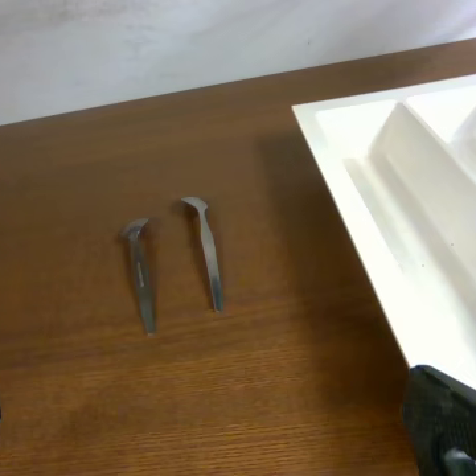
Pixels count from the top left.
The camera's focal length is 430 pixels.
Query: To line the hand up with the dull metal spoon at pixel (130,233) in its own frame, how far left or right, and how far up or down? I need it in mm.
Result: left: 64 mm; down: 87 mm
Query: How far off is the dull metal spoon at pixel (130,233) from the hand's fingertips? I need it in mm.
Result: 286 mm
